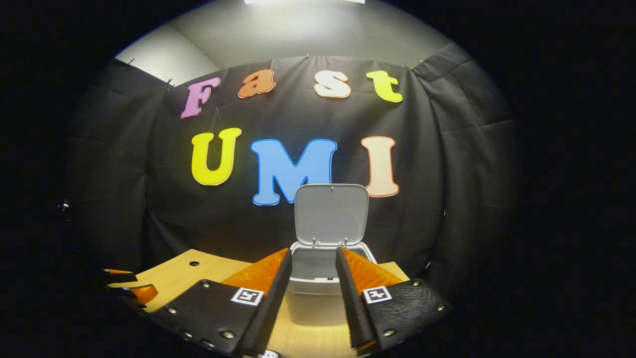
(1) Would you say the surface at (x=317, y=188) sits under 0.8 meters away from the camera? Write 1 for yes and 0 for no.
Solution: 1
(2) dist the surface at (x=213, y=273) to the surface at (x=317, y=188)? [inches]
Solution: About 24.1 inches.
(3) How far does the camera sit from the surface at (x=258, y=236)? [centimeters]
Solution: Its depth is about 63.5 centimeters.
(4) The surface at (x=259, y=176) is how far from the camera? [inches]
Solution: The surface at (x=259, y=176) sits about 24.6 inches away.
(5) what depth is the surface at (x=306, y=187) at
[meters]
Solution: Its depth is about 0.393 meters.
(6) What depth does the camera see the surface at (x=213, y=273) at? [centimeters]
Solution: Somewhere near 46.1 centimeters.
